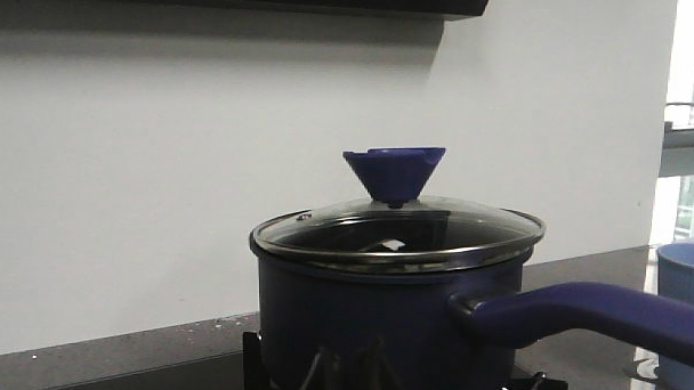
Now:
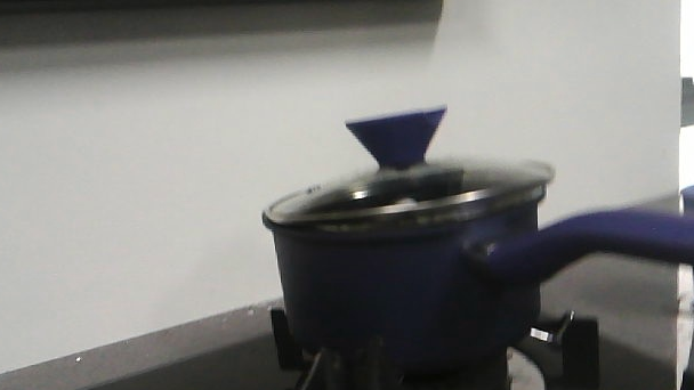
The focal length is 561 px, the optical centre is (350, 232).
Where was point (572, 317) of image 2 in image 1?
[543, 379]
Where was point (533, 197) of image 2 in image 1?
[522, 254]
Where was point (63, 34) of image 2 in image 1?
[62, 24]
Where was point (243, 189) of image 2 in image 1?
[226, 201]
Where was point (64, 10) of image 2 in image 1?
[66, 0]
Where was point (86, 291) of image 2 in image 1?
[50, 287]
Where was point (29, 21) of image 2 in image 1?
[28, 6]
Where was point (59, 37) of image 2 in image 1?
[58, 26]
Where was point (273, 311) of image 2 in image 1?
[246, 334]
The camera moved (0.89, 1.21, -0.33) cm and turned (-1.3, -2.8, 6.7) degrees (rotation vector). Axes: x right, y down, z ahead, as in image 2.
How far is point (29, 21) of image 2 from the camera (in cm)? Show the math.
Match in image 1: (28, 6)
Lens distortion: small
Without the rotation = (28, 6) rotated by (1.3, 2.8, -6.7) degrees = (37, 34)
Shift in y = 34 - 21 = 13 px
Pixels from centre = 34 - 232 = -198 px
Depth = (focal length × move down - pixels from centre × move ahead) / shift = (561 × 1.21 - (-198) × (-0.33)) / 13 = (678.81 - 65.34) / 13 = 613.47 / 13 = 47.2 cm
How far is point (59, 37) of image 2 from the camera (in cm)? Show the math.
Match in image 1: (58, 26)
Lens distortion: small
Without the rotation = (58, 26) rotated by (1.3, 2.8, -6.7) degrees = (68, 50)
Shift in y = 50 - 37 = 13 px
Pixels from centre = 50 - 232 = -182 px
Depth = (focal length × move down - pixels from centre × move ahead) / shift = (561 × 1.21 - (-182) × (-0.33)) / 13 = (678.81 - 60.06) / 13 = 618.75 / 13 = 47.6 cm
